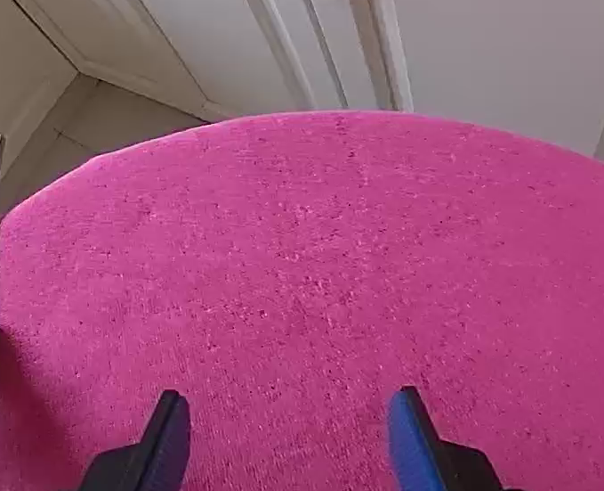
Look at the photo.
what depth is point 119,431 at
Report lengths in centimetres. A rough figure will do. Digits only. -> 18
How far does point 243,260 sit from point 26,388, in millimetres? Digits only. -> 106
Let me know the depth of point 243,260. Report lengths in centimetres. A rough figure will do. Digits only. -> 19
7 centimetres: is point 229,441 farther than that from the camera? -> yes
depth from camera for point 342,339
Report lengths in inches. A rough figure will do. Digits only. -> 7
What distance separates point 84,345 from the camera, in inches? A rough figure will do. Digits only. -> 8
